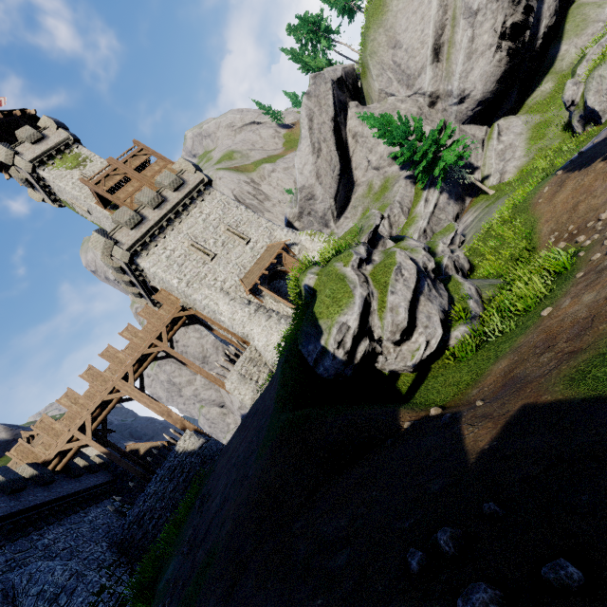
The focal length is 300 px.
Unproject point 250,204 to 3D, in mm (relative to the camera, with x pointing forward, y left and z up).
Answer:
(55281, 9588, 18053)

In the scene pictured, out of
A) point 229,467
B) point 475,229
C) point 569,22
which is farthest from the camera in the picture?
point 569,22

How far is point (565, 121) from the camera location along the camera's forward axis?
1042 inches

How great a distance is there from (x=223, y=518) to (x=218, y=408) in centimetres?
6224

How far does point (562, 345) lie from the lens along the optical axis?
6.07m

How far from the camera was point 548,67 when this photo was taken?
3038cm

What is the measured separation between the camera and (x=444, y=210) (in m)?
28.3

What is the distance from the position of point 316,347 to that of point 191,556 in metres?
7.35

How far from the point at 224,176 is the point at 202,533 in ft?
189

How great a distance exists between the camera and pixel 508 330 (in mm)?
8883

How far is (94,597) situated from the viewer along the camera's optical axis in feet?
40.0

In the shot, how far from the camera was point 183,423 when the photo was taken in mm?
22906

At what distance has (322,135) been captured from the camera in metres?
32.8

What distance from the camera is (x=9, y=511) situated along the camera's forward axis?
15.2 metres

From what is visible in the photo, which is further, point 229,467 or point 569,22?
point 569,22

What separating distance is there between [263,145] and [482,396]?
2627 inches

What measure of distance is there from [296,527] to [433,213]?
28473mm

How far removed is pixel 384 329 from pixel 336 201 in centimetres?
2702

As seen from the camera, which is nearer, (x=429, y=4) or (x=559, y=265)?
(x=559, y=265)

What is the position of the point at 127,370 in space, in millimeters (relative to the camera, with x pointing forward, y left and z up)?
(23641, 13704, -5208)

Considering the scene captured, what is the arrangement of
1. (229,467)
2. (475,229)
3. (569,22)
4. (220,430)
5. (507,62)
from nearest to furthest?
1. (229,467)
2. (475,229)
3. (507,62)
4. (569,22)
5. (220,430)

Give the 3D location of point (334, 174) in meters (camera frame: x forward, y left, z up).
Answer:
(33.38, -3.39, 14.24)

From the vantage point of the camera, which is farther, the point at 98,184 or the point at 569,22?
the point at 569,22
